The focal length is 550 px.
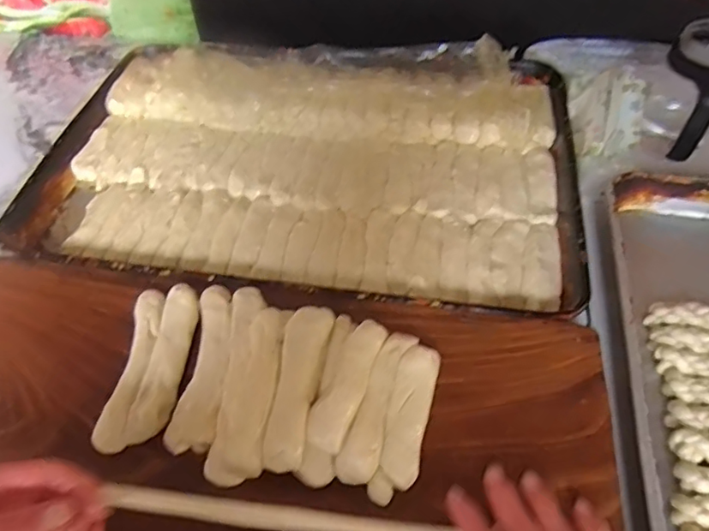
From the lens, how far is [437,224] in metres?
0.59

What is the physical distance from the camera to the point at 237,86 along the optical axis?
709 mm

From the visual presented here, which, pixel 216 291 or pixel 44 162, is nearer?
pixel 216 291

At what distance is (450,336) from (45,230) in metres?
0.48

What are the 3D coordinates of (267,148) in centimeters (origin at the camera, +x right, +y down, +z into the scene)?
(-10.9, -14.7, 67.9)

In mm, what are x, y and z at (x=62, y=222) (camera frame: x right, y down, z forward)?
(-346, -51, 629)

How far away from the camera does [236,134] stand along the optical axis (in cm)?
69.6

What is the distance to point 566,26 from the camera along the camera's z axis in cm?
76.3

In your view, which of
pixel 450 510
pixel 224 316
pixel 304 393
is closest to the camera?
pixel 450 510

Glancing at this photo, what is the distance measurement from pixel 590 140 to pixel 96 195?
1.837ft

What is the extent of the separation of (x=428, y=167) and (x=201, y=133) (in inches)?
11.60

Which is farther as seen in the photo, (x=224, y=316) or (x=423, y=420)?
(x=224, y=316)

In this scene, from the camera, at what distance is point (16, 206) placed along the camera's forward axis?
0.59 meters

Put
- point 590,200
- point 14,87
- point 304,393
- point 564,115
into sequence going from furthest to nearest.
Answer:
1. point 14,87
2. point 564,115
3. point 590,200
4. point 304,393

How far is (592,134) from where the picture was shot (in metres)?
0.59

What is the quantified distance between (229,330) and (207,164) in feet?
0.92

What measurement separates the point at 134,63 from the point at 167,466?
605mm

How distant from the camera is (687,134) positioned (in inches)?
23.54

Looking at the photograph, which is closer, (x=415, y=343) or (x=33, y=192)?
(x=415, y=343)

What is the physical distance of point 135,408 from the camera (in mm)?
418

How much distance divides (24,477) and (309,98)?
20.95 inches

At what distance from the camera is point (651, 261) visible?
60.9 cm

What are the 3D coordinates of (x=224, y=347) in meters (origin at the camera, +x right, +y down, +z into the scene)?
(-0.108, 0.067, 0.445)
